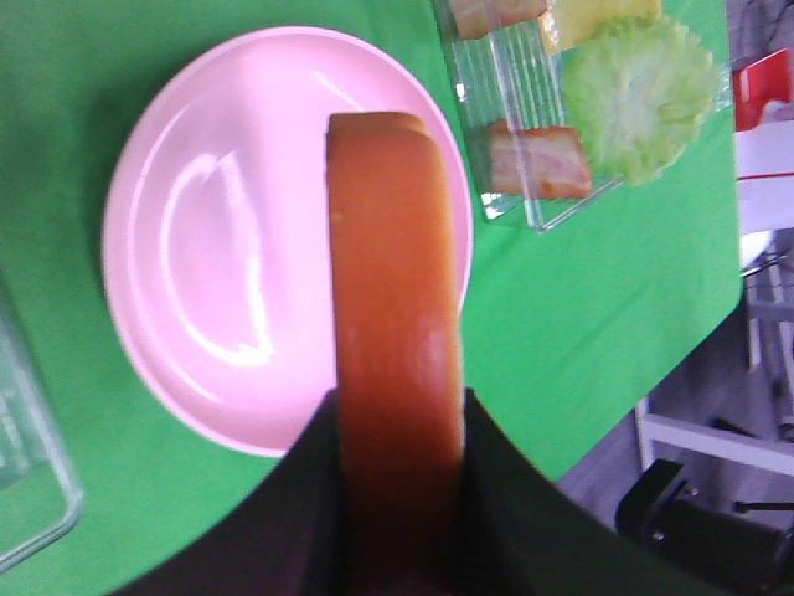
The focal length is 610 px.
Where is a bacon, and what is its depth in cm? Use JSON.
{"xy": [552, 154], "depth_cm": 36.0}
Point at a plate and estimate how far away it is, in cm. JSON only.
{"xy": [216, 263], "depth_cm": 29.4}
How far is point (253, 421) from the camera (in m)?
0.295
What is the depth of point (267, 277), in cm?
31.3
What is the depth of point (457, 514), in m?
0.086
